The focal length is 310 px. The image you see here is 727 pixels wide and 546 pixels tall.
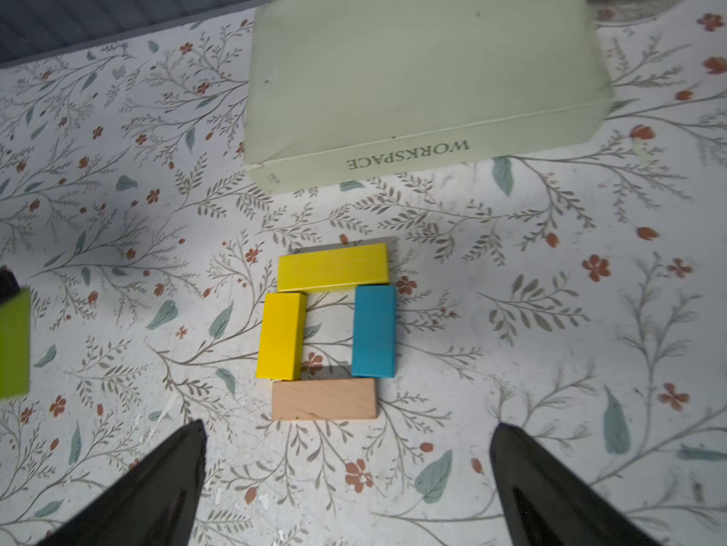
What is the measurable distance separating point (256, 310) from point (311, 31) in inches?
9.43

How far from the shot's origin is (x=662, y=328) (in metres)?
0.199

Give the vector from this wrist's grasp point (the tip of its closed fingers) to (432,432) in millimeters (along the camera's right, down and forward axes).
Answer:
(49, 50, 112)

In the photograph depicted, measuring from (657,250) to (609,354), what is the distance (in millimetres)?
75

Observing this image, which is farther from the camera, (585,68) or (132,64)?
(132,64)

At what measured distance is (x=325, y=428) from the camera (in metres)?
0.221

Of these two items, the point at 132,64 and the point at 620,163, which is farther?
the point at 132,64

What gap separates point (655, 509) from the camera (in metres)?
0.176

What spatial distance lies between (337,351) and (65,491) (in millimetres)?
251

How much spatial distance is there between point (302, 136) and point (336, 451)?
0.739ft

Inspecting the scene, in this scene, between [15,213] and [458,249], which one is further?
[15,213]

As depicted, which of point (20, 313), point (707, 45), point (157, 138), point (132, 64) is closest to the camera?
point (20, 313)

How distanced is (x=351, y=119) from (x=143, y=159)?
256 millimetres

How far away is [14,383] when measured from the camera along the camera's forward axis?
0.161 meters

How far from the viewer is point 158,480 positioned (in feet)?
0.228

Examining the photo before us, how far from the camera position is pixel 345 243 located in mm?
258

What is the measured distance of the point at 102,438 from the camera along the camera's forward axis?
9.87 inches

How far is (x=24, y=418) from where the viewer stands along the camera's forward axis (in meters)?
0.270

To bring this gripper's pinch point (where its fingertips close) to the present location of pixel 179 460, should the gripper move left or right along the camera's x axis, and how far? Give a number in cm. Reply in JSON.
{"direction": "left", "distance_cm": 4.5}

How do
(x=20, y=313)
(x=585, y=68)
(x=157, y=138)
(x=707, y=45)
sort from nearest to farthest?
(x=20, y=313) → (x=585, y=68) → (x=707, y=45) → (x=157, y=138)

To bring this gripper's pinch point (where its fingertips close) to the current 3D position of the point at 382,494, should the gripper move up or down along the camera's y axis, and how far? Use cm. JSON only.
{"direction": "down", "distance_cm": 8.6}

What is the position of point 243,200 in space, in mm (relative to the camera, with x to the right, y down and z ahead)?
(-117, -65, 291)

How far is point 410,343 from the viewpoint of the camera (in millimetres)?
226

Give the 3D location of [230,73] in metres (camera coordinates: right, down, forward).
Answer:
(-0.154, -0.215, 0.343)

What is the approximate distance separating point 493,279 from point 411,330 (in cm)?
6.9

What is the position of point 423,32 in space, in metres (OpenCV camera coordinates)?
(0.049, -0.184, 0.249)

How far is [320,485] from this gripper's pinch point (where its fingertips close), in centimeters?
14.7
